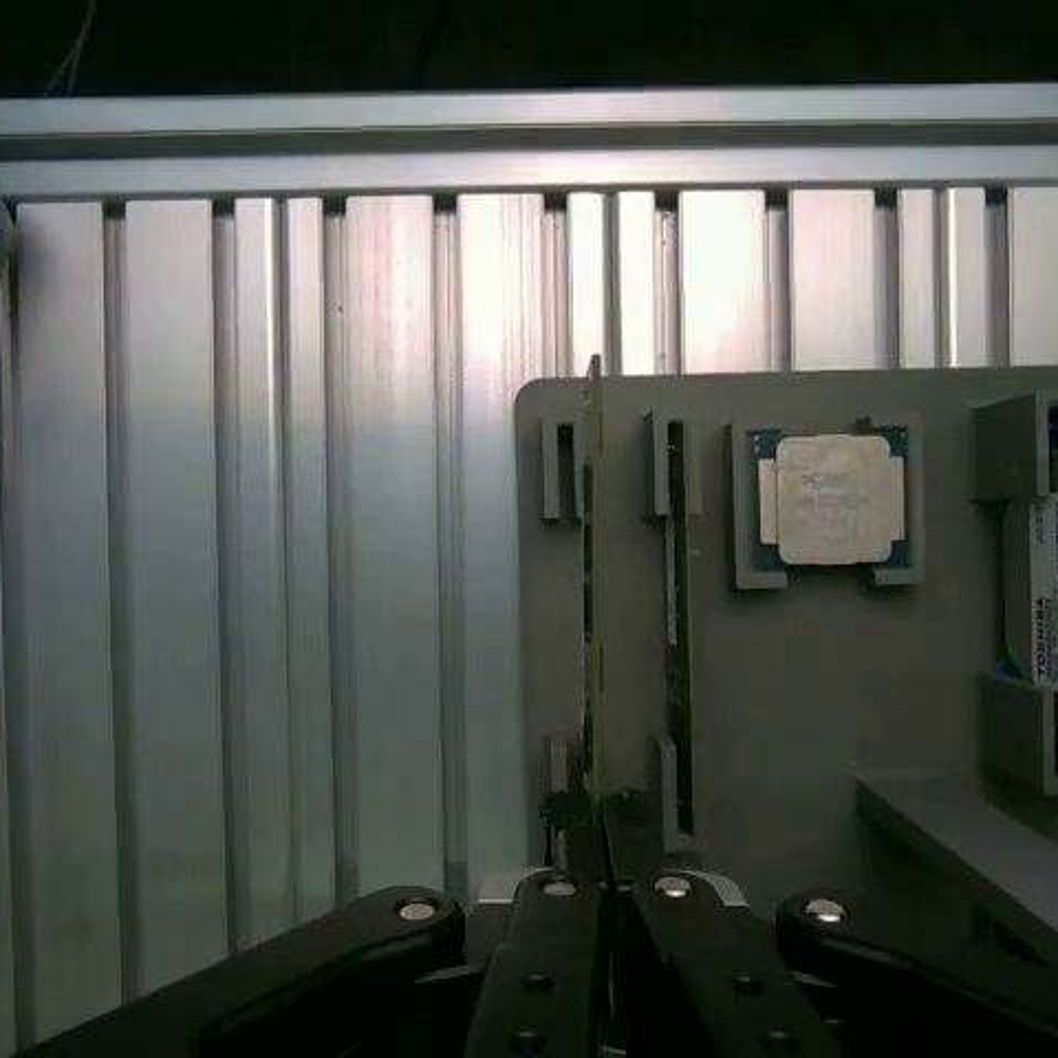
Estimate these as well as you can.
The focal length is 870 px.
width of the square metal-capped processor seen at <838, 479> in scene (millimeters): 44
